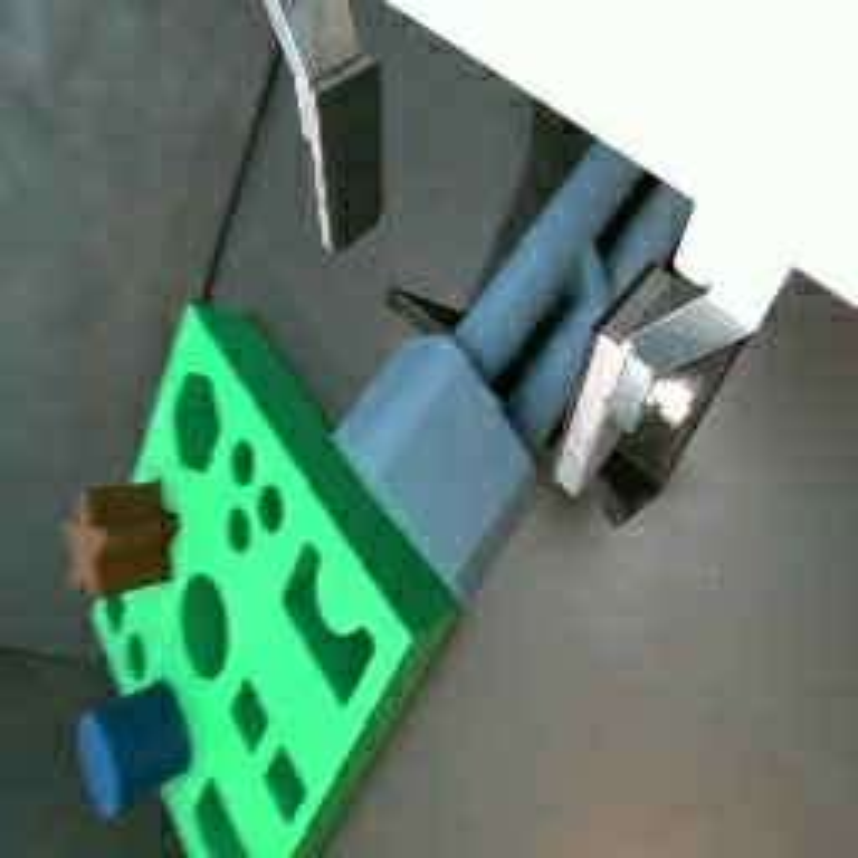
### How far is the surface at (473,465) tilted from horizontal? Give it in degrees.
53

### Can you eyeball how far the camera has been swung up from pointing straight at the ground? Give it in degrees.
32

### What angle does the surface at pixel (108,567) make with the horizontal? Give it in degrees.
87

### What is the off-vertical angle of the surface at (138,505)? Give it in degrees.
1

